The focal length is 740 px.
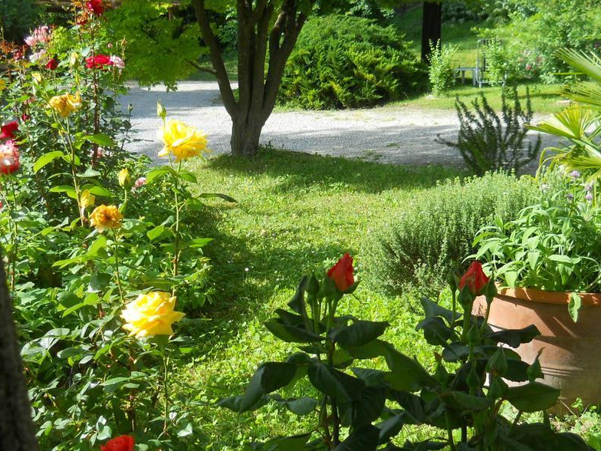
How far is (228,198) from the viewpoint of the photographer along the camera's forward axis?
7.35ft

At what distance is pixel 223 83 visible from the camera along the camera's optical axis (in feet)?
32.5

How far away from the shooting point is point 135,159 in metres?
6.28

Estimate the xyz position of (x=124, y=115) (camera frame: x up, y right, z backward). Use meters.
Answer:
(0.90, -1.43, -6.05)

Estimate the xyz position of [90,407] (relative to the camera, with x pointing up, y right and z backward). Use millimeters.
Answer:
(-519, -600, -2136)

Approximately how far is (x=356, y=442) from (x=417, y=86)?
54.9 feet

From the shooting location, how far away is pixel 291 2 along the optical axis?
995 centimetres

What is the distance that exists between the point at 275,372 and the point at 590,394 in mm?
2078

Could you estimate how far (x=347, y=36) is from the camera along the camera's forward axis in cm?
1659

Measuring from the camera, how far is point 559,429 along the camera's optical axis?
9.53 feet

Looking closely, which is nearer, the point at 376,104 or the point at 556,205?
the point at 556,205

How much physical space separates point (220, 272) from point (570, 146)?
2.51 metres

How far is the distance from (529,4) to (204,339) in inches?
602

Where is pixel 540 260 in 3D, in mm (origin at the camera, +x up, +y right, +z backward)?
(-138, 948, -2948)

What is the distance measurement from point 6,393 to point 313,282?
631 millimetres

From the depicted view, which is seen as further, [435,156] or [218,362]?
[435,156]

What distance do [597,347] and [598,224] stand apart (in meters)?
0.61

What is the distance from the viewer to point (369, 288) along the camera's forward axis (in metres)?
4.62

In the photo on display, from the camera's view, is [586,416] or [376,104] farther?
[376,104]

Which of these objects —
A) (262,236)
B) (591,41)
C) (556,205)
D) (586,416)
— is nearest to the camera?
(586,416)

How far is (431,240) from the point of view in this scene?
4348 millimetres

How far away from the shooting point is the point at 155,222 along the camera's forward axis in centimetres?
489

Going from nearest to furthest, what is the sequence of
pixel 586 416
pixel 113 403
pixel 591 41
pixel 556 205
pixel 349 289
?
1. pixel 349 289
2. pixel 113 403
3. pixel 586 416
4. pixel 556 205
5. pixel 591 41
